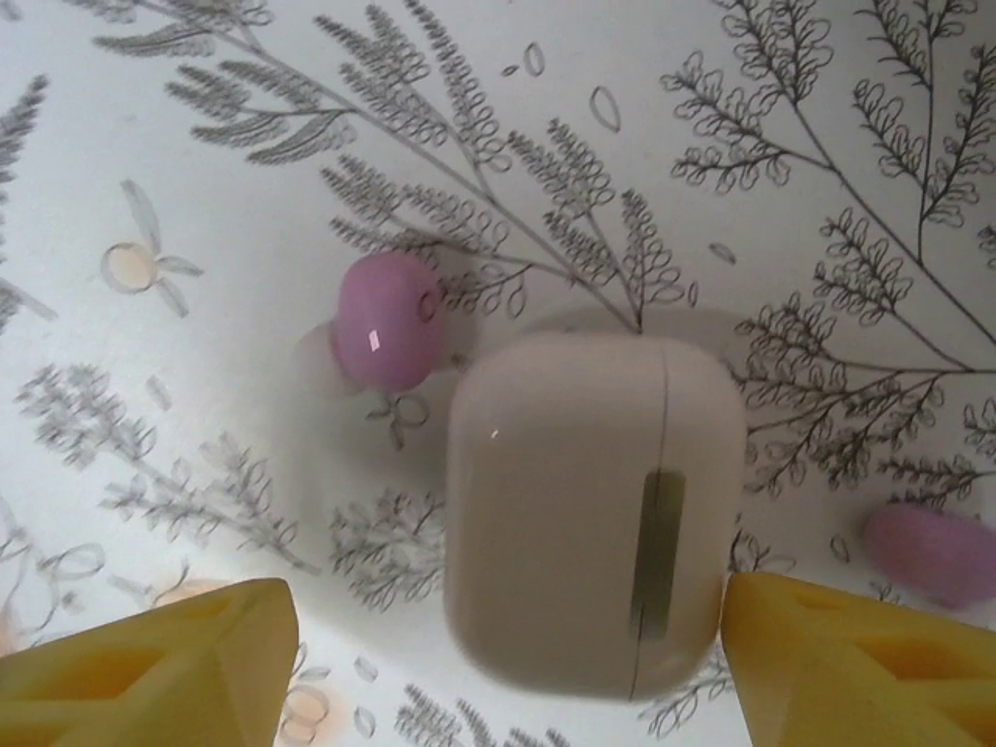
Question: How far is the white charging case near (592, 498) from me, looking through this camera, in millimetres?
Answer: ~85 mm

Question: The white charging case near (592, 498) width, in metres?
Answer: ~0.042 m

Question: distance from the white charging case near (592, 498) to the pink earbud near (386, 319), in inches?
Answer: ~1.5 in

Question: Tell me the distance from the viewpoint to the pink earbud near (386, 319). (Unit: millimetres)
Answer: ~88 mm

